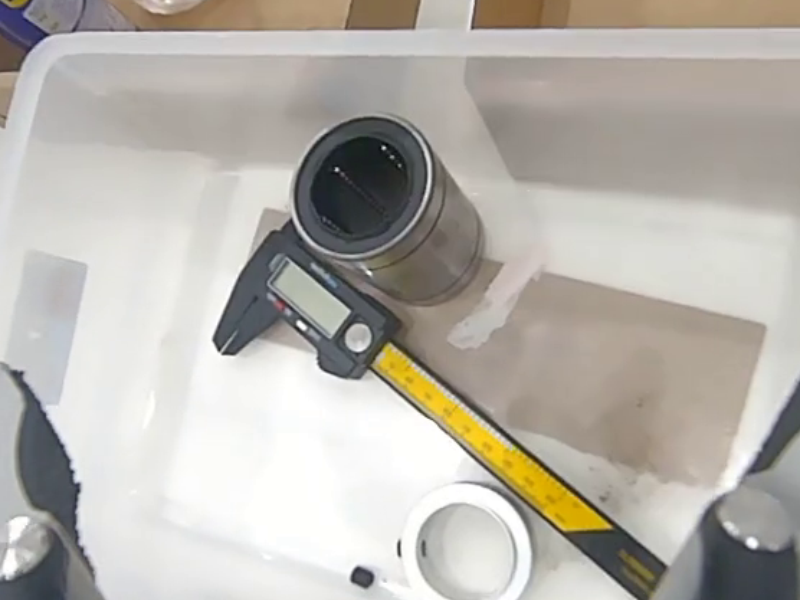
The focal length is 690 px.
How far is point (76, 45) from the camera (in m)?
0.25
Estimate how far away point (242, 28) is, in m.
0.34
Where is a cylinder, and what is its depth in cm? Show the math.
Position in the image: (374, 207)
Edge pixels: (324, 259), (448, 173)
Apparent span = sqrt((448 - 324)^2 + (259 - 173)^2) = 151 px
Real span ≈ 4.8 cm
Depth = focal length * real span / apparent span = 690 * 4.8 / 151 = 21.9 cm
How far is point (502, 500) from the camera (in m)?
0.25
